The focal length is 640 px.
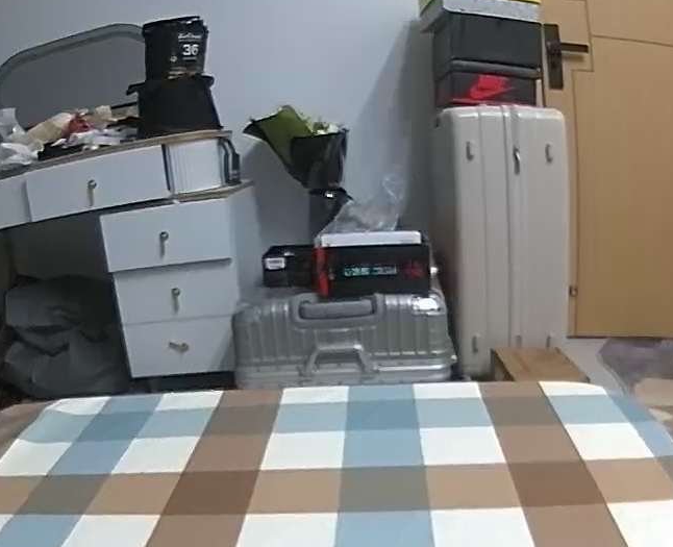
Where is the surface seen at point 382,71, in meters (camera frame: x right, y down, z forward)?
(0.146, -0.628, 1.907)

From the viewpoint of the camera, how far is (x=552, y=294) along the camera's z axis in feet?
4.991

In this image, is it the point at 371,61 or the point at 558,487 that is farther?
the point at 371,61

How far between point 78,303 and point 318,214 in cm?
76.0

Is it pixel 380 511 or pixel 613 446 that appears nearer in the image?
pixel 380 511

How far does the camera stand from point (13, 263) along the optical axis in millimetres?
2058

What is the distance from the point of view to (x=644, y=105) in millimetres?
1877

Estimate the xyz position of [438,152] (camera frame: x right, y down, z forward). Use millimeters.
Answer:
(268, -330, 1686)

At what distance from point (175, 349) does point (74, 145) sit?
2.057 feet

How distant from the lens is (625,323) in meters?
2.034

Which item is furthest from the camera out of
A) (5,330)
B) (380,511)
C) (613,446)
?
(5,330)

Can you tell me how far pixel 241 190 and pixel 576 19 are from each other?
117.9cm

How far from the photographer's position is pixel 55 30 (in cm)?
189.6

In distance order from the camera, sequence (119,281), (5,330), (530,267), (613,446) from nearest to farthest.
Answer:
(613,446)
(530,267)
(119,281)
(5,330)

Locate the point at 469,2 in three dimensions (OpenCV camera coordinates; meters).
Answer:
(0.330, -0.693, 1.486)

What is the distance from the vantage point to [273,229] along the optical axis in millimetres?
1967

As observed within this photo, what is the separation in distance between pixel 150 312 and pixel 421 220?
0.864 meters

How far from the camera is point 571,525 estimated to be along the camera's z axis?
377 mm

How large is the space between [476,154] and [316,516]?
1.185 meters

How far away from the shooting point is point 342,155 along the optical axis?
179.4cm

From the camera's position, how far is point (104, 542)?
387mm

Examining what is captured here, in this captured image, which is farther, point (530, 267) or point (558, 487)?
point (530, 267)

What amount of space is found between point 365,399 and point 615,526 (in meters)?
0.278
